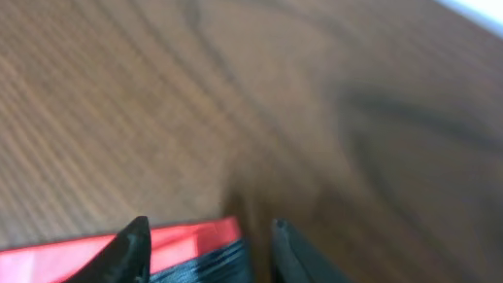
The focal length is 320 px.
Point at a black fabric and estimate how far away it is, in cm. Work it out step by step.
Pixel: (210, 279)
Edges: (161, 271), (251, 271)
Span in the image = 251 − 161 = 90 px
True span ≈ 3.9 cm
Depth = focal length × true span / span in the image = 320 × 3.9 / 90 = 13.9 cm
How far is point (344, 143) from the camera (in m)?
0.162
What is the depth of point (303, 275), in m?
0.064
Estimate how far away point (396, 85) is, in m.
0.174
